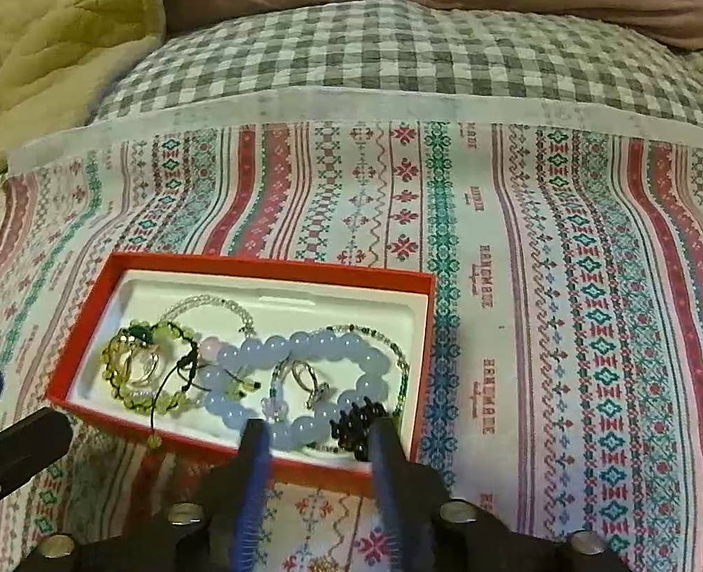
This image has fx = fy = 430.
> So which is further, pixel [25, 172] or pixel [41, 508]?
pixel [25, 172]
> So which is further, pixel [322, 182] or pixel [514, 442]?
pixel [322, 182]
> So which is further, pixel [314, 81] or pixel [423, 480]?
pixel [314, 81]
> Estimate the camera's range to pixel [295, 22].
16.1 in
